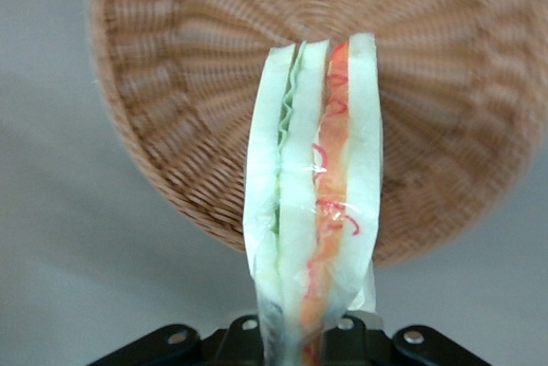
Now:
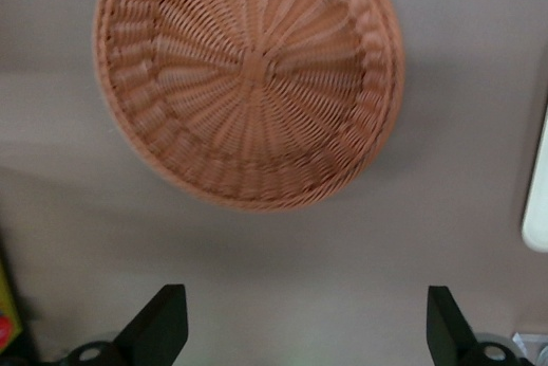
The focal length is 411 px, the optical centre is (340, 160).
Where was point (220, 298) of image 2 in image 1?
hidden
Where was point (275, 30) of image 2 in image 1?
[365, 11]
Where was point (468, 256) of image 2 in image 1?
out of view
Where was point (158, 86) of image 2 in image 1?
[175, 40]
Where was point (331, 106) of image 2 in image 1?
[407, 143]
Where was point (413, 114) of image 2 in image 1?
[516, 191]
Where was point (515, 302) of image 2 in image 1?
out of view
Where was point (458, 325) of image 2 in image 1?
on the gripper
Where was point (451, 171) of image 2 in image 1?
[538, 284]
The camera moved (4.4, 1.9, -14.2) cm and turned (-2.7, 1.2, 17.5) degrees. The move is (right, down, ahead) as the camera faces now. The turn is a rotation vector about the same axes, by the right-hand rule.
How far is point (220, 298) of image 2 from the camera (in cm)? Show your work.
In image 1: hidden, so can't triangulate
Depth ≈ 56.3 cm
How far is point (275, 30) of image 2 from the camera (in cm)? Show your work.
In image 1: (365, 11)
Lens distortion: small
With the camera's turn undone = (365, 11) rotated by (2.7, -1.2, -17.5) degrees = (307, -10)
Shift in y = -10 − 30 = -40 px
Pixels from centre = -10 − 160 = -170 px
Depth = (focal length × move down − pixels from centre × move ahead) ÷ shift = (411 × 1.9 − (-170) × (-14.2)) ÷ (-40) = (780.9 − 2414) ÷ (-40) = -1633.1 ÷ (-40) = 40.8 cm
